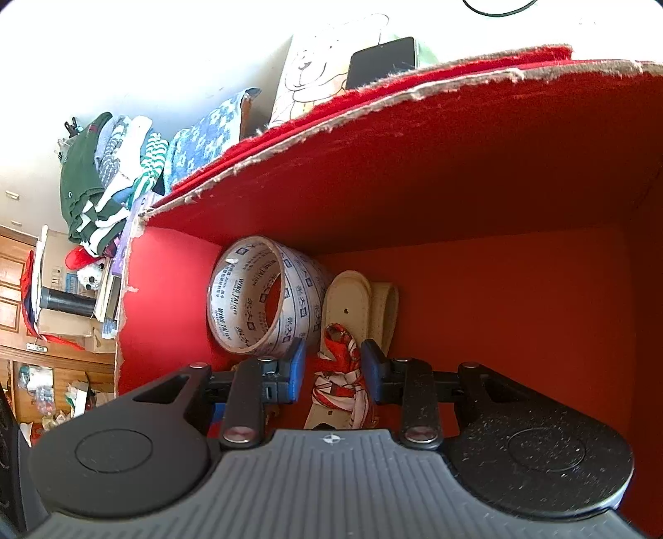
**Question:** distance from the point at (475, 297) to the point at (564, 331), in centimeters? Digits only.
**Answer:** 5.9

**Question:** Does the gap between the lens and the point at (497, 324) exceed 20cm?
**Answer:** no

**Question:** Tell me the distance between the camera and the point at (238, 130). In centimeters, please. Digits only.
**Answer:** 40.6

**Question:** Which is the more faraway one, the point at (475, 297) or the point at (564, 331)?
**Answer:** point at (475, 297)

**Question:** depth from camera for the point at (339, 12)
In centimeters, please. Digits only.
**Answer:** 33.0

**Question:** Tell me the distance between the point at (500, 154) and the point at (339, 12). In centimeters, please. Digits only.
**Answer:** 40.7

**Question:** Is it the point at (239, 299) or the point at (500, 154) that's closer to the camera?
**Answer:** point at (500, 154)

